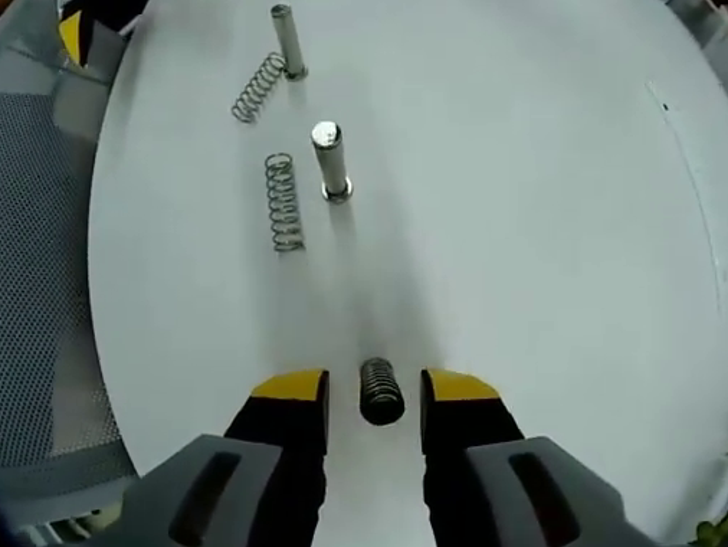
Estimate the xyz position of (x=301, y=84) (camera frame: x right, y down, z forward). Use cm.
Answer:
(-4.1, -12.3, 16.9)

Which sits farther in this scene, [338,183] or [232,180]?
[232,180]

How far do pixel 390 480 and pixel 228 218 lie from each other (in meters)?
0.173

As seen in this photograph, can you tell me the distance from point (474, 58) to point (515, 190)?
0.111m

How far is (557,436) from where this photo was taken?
144mm

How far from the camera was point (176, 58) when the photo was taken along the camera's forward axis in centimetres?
17.5

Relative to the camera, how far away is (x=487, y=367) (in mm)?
150

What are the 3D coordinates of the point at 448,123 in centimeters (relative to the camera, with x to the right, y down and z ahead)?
(5.2, -9.2, 16.7)

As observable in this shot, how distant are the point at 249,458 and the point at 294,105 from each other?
184 millimetres

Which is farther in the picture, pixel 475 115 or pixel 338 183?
pixel 475 115

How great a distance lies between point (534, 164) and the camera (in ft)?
0.540

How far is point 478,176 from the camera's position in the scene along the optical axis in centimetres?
16.3

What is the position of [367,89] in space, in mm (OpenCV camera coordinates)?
(2, -116, 169)

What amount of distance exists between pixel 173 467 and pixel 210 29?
301 mm

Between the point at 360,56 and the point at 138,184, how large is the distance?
17.8 cm

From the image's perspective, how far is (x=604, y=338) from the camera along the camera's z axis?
0.499ft

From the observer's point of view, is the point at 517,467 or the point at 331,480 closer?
the point at 517,467

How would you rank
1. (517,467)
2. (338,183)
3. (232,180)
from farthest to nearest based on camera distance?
(232,180) > (338,183) > (517,467)

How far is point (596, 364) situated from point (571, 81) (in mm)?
226

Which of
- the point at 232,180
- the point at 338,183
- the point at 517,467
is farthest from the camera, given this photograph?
the point at 232,180

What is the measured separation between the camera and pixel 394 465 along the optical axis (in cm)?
14.3

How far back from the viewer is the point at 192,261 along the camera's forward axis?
0.155m

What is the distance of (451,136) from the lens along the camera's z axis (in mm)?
166
